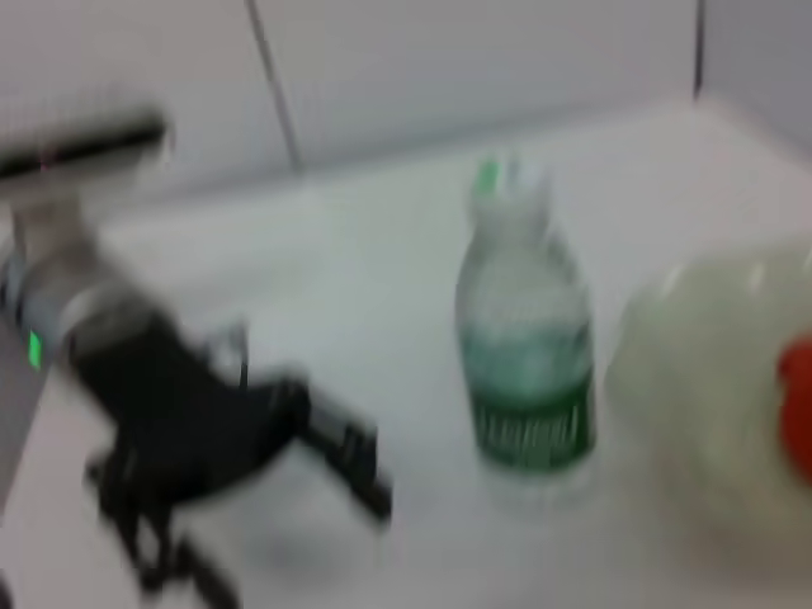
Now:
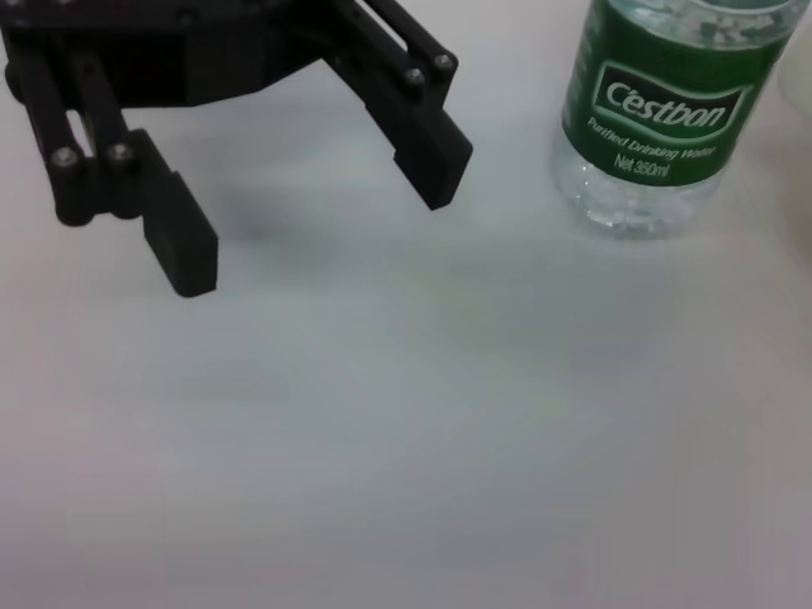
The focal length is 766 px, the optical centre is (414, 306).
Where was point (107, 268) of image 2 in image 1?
out of view
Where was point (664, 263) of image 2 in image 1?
[577, 523]
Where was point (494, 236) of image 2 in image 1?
[449, 530]
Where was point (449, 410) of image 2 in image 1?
out of view
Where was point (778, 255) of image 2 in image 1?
[660, 499]
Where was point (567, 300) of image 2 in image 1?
[511, 569]
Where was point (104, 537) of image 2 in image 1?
out of view
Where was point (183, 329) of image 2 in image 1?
out of view
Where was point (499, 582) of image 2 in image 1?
out of view
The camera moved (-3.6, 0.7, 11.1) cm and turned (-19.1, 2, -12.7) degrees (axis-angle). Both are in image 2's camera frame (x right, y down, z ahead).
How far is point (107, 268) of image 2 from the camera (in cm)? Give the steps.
Same point in image 1: out of view, so can't triangulate
Depth by eye ≈ 26.5 cm
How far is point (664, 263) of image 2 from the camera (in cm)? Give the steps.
Same point in image 1: (577, 523)
Lens distortion: small
Without the rotation = (577, 523) rotated by (19.1, -2, 12.7) degrees = (521, 289)
Parallax in x = 521 - 664 = -143 px
Pixels from centre = 521 - 414 = 107 px
Depth = (focal length · move right - pixels from centre · move ahead) / parallax = (766 · (-3.6) - 107 · 11.1) / (-143) = (-2757.6 - 1187.7) / (-143) = -3945.3 / (-143) = 27.6 cm
